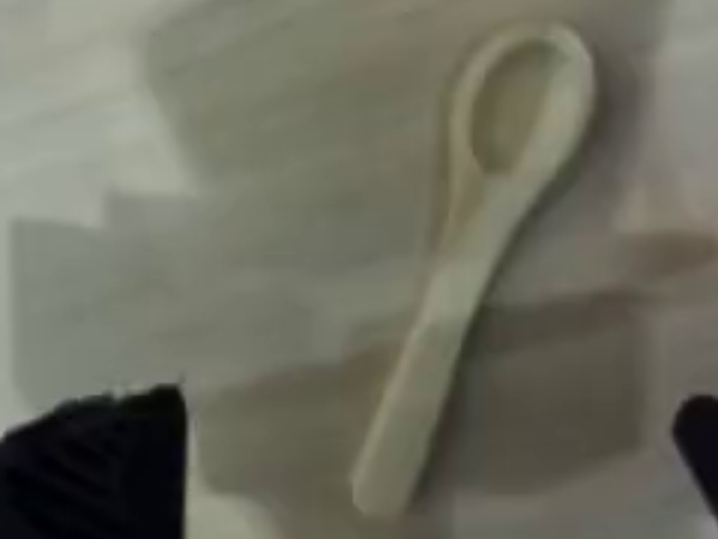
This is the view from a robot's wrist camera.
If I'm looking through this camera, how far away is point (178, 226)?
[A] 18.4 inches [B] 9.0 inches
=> B
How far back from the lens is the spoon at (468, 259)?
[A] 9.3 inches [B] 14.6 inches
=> A
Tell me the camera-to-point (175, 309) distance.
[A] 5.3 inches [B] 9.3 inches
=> B
